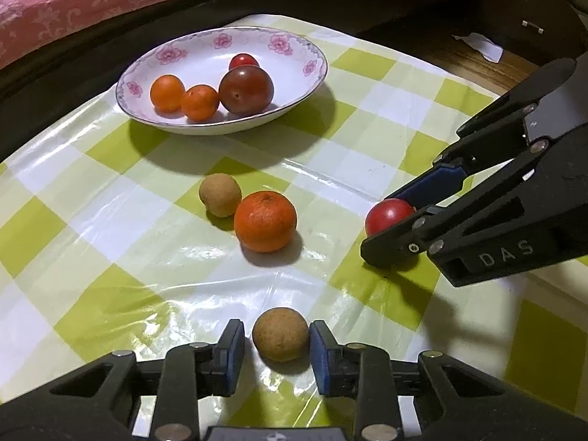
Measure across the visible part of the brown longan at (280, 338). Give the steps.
Actual span ≈ 2.4 cm
Edge pixels: (280, 307), (280, 361)
Apparent span = 361 − 307 = 54 px
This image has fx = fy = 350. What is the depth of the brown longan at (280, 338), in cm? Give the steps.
Distance from the camera = focal length × actual span ÷ apparent span = 350 × 2.4 ÷ 54 = 15.6 cm
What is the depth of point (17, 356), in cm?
15.3
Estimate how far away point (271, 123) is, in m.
0.27
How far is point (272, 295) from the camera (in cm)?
18.1
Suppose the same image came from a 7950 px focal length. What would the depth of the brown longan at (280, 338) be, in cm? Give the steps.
Distance from the camera = focal length × actual span ÷ apparent span = 7950 × 2.4 ÷ 54 = 353.3 cm
